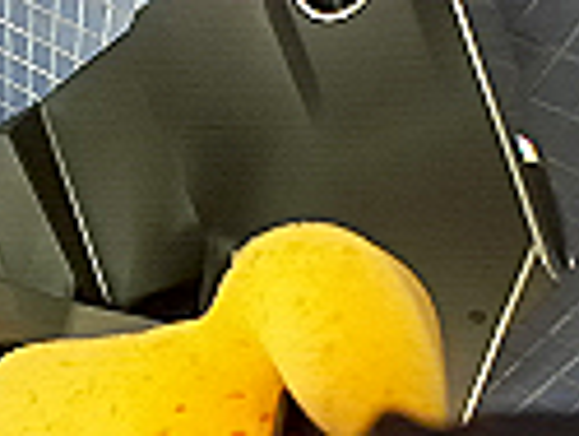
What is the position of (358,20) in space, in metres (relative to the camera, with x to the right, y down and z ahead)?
(0.040, -0.113, 0.236)

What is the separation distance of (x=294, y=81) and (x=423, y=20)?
0.273 feet

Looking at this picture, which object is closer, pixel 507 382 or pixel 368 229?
pixel 368 229

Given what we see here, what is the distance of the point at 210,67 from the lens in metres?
0.287

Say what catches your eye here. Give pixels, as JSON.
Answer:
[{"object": "orange sponge", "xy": [266, 336]}]

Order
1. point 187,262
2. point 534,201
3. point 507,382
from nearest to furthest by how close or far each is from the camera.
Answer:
point 534,201 → point 187,262 → point 507,382

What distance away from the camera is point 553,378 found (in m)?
0.639

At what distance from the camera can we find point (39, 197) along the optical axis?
41.5 cm

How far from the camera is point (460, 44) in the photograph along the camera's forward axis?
223mm

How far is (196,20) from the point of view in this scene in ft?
0.914

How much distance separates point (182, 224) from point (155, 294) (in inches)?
3.62

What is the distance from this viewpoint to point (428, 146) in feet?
0.815

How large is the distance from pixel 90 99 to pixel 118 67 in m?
0.052

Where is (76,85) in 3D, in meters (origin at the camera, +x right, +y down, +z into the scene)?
(-0.220, -0.137, 0.405)

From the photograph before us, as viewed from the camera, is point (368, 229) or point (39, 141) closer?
point (368, 229)

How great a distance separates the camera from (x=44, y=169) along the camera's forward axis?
1.388 ft

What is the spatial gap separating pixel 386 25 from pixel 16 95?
79.9cm

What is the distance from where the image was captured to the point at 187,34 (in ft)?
0.936
